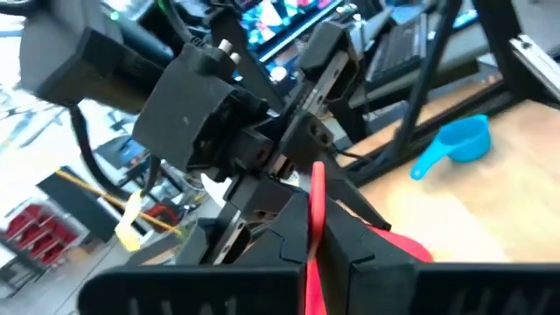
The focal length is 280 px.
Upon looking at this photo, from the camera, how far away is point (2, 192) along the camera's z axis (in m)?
3.89

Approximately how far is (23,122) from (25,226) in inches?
64.17

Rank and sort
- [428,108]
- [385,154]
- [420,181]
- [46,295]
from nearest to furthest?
[420,181] → [385,154] → [428,108] → [46,295]

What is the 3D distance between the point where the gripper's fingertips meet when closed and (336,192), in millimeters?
61

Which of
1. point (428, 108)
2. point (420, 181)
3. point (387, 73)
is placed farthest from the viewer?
point (387, 73)

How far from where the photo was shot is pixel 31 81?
149mm

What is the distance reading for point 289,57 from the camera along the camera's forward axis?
3.665ft

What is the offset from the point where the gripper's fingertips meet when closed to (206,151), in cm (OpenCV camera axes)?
(-5.2, -2.4, 4.9)

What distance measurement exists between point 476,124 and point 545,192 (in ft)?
0.47

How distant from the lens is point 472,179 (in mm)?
405

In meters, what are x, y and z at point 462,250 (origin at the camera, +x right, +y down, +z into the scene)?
(0.212, 0.106, 0.331)

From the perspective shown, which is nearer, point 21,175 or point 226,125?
point 226,125

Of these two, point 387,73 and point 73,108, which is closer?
point 73,108

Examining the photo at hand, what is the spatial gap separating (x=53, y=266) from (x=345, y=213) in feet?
19.98

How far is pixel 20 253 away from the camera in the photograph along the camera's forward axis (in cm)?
428.0

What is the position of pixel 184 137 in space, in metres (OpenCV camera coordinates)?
(-0.050, -0.012, 0.144)

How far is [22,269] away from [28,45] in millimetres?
5875

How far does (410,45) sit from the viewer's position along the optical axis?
29.26 inches

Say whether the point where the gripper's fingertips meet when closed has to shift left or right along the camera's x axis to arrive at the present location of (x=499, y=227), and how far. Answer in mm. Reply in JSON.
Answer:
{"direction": "right", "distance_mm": 242}

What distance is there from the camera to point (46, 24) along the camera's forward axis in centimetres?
15.1

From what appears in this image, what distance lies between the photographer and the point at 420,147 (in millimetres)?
515

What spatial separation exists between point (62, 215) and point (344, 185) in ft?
19.42

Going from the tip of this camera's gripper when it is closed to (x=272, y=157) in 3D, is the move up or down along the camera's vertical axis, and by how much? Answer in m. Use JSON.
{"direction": "up", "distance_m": 0.021}

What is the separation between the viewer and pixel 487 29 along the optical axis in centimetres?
42.9

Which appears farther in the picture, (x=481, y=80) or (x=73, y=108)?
(x=481, y=80)

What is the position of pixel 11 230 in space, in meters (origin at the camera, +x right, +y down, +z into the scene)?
(-4.139, 1.071, 4.292)

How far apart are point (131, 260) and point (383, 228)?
4.57m
